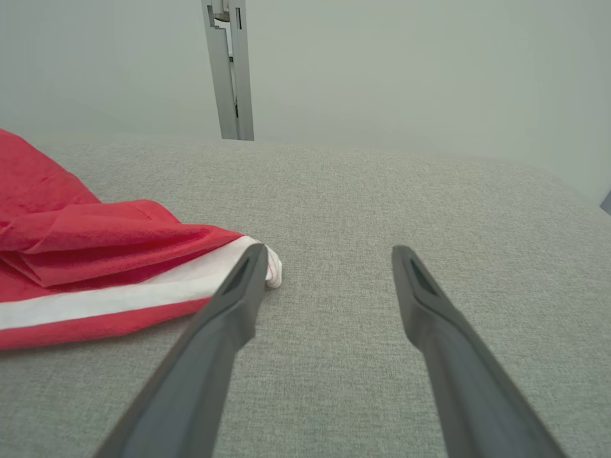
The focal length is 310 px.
Operator: Looking at this photo, is the point at 480,377 farther from the camera than the point at 55,425?
Robot: no
Operator: how far is it the point at 333,18 to the point at 569,90
Roughly is fine.
Robot: Close to 20 inches.
Operator: From this vantage point, how far off is the point at 243,170? Roughly is fine.
Robot: 13 inches, roughly.
Operator: What's the camera's distance to the point at 569,90? Roughly is fine.
Robot: 25 inches, roughly.
Operator: From where the camera stands, is the point at 122,402 or the point at 333,18 closer?
Robot: The point at 122,402 is closest.
Operator: camera to the point at 186,178 distance pls
Roughly is fine.
Robot: Roughly 13 inches from the viewpoint.
Operator: How far off is the point at 55,425 from the point at 186,178? Roughly is fine.
Robot: roughly 9 inches
